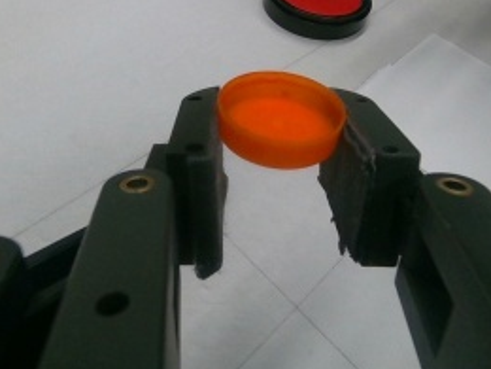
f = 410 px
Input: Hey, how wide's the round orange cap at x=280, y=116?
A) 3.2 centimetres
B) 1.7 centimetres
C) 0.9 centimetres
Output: A
